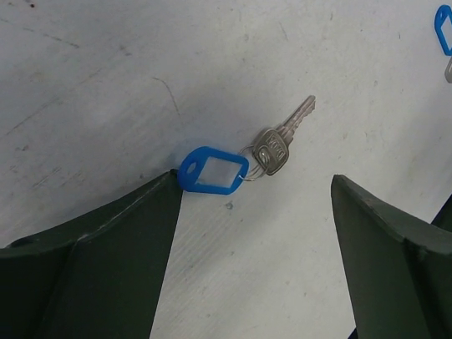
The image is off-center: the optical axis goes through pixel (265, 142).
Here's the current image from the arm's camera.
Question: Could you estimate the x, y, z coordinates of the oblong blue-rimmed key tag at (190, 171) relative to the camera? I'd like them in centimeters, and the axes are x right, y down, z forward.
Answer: (-3.6, 1.4, 15.6)

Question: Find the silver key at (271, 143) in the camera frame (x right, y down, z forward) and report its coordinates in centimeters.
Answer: (0.4, 0.0, 18.2)

